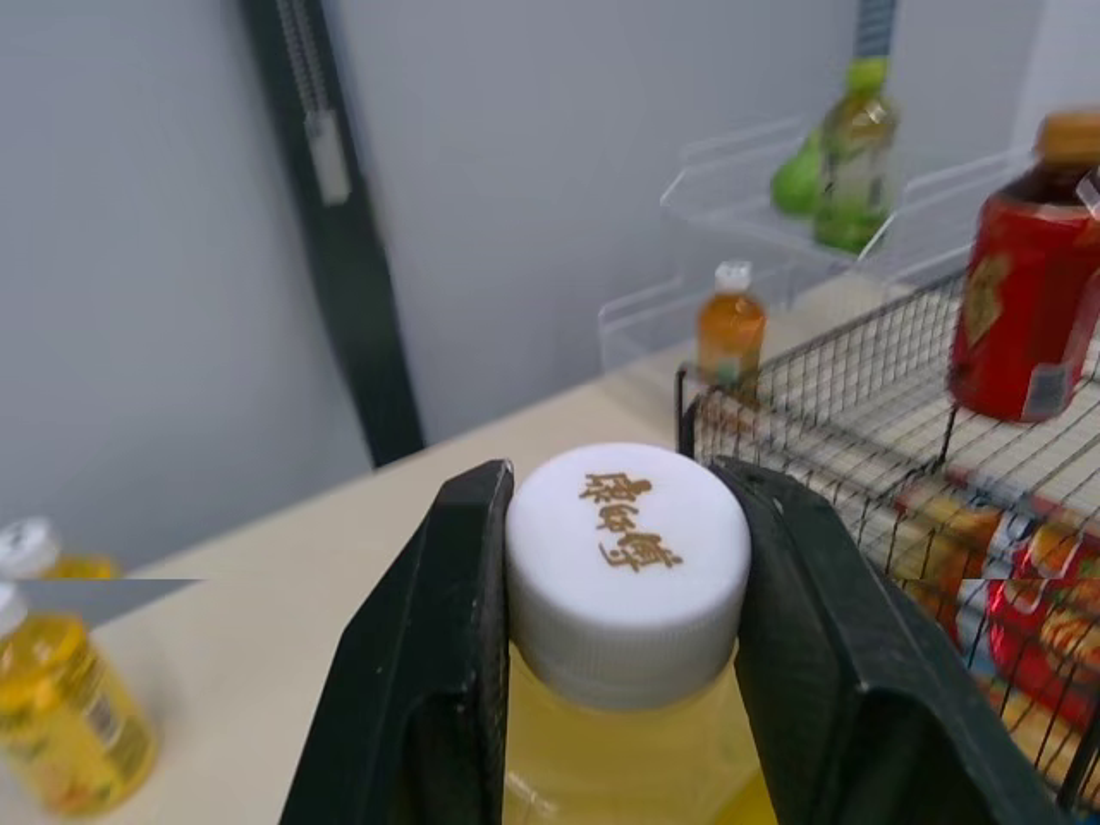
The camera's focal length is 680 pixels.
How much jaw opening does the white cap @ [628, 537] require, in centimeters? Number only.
2.7
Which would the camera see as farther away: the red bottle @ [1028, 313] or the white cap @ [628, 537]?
red bottle
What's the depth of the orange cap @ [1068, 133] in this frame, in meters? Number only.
0.300
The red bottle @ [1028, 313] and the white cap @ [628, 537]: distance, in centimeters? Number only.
33.6
